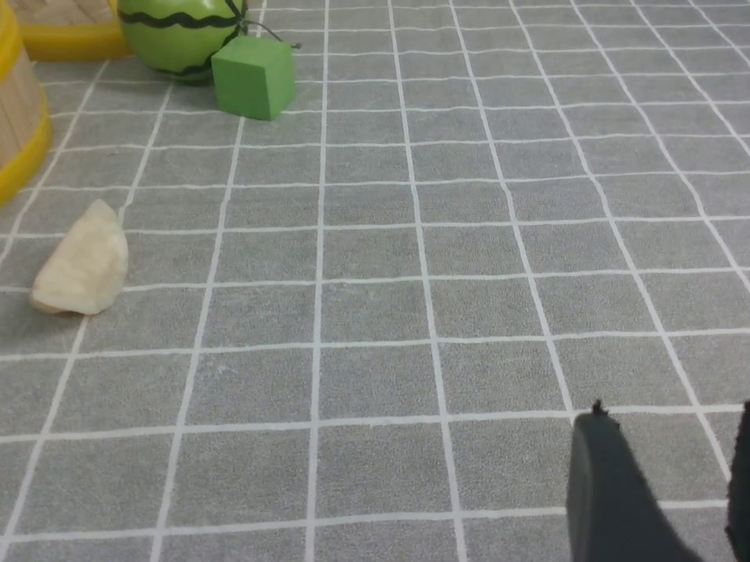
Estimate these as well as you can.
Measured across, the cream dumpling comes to 3 centimeters.
